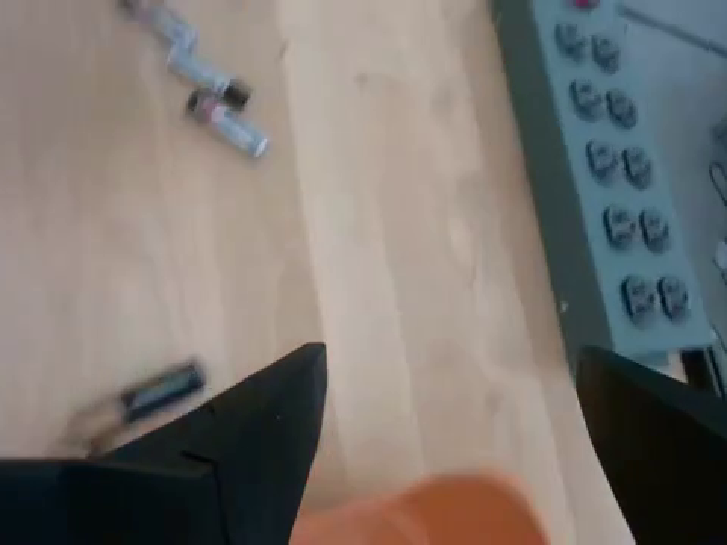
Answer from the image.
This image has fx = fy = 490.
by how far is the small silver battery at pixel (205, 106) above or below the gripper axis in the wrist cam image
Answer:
Roughly 4.8 centimetres up.
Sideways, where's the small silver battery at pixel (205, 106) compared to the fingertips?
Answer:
It comes to 11.3 centimetres left.
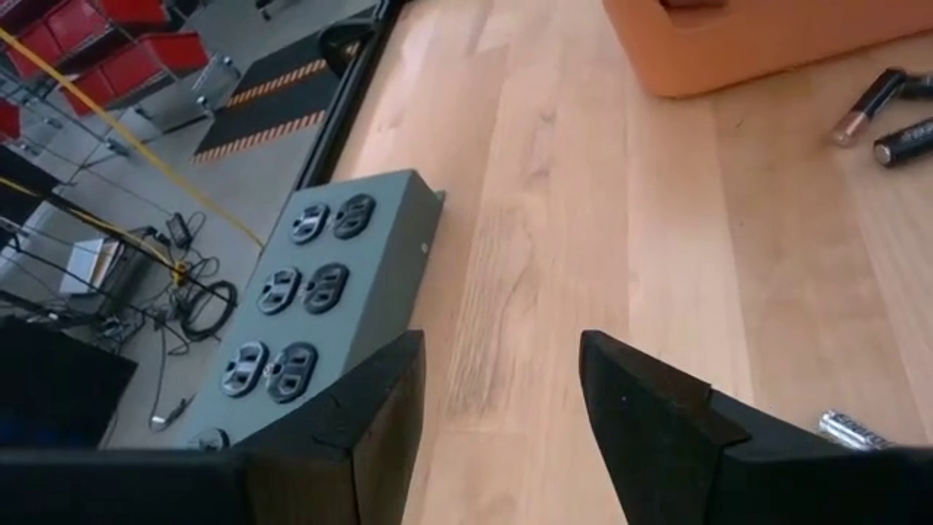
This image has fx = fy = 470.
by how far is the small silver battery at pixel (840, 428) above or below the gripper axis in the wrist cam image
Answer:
Roughly 4.9 centimetres down.
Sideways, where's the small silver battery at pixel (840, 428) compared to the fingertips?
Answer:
It comes to 11.4 centimetres right.
